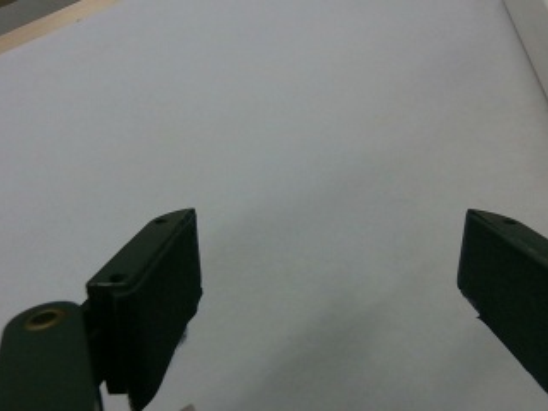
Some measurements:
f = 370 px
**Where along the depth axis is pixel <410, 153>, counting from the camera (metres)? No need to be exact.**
Looks like 0.17 metres.

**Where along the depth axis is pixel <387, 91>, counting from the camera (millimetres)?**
200 millimetres.

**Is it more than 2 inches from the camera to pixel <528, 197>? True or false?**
True.

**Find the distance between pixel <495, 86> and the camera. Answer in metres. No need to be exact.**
0.19 metres or so.

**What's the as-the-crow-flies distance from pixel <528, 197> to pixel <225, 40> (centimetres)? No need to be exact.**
22 centimetres

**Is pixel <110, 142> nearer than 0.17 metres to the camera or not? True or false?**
False.

